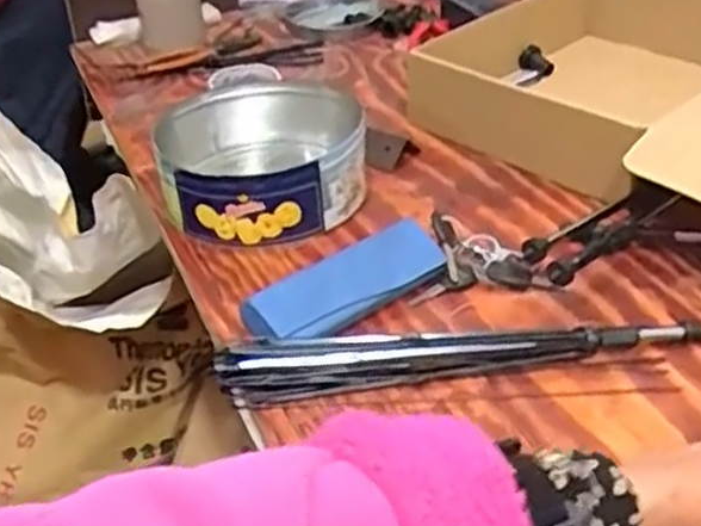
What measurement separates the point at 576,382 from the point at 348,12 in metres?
0.83

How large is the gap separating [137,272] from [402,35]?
19.06 inches

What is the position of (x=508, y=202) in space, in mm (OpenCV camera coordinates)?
(150, -58, 868)

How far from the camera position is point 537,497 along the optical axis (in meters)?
0.37

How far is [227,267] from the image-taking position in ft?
2.63

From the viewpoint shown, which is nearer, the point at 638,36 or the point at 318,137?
the point at 318,137

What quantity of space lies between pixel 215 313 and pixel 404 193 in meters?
0.25

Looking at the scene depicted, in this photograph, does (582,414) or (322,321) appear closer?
(582,414)

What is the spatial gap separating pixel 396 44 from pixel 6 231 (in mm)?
606

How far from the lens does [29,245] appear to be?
1.23 m

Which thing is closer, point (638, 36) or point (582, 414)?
point (582, 414)

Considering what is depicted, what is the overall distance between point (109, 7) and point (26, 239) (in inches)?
14.14

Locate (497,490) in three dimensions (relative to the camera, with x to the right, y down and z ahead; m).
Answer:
(0.057, 0.088, 0.350)

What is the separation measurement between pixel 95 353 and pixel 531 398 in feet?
2.44

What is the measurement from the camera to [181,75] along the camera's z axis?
116.8 cm

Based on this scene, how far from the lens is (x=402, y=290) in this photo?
717 millimetres

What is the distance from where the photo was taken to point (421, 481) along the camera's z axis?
0.34 meters

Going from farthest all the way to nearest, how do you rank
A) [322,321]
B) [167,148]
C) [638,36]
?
[638,36]
[167,148]
[322,321]

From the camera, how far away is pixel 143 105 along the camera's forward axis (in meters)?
1.16

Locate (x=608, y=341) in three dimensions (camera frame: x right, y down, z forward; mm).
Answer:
(184, 56, 653)

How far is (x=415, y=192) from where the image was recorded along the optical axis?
0.88 metres

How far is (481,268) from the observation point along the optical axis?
2.500 ft

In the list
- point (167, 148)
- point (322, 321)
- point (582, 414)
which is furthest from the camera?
point (167, 148)
